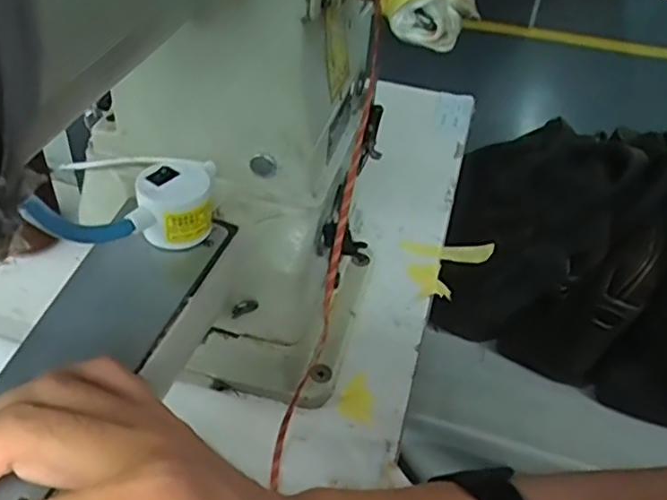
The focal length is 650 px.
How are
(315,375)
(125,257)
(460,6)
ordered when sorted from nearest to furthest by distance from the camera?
(460,6) → (125,257) → (315,375)

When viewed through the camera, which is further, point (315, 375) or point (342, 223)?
point (315, 375)

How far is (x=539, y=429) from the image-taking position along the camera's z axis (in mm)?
684

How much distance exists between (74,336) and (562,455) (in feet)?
1.816

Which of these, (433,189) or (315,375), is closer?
(315,375)

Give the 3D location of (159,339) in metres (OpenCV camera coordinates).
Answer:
(-0.079, 0.040, 0.294)

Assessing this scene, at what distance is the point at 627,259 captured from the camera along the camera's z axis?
0.613 metres

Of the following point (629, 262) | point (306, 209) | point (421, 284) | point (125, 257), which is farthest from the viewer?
point (629, 262)

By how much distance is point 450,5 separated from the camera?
0.273m

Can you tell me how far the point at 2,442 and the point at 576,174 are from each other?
0.668 meters

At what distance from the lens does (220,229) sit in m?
0.341

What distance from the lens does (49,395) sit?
0.756 ft

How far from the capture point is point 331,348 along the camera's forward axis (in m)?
0.469

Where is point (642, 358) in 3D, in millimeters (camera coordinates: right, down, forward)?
(288, 101, 608)

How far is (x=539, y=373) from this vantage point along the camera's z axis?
72.5 centimetres

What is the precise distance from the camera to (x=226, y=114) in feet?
1.118

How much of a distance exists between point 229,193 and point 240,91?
0.062 m

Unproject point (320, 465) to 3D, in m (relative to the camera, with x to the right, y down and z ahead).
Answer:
(-0.008, 0.128, 0.390)

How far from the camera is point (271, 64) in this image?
1.027ft

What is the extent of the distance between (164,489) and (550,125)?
0.707m

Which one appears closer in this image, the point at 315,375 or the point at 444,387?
the point at 315,375

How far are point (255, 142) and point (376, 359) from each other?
0.671 feet

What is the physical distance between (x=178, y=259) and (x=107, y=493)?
144 mm
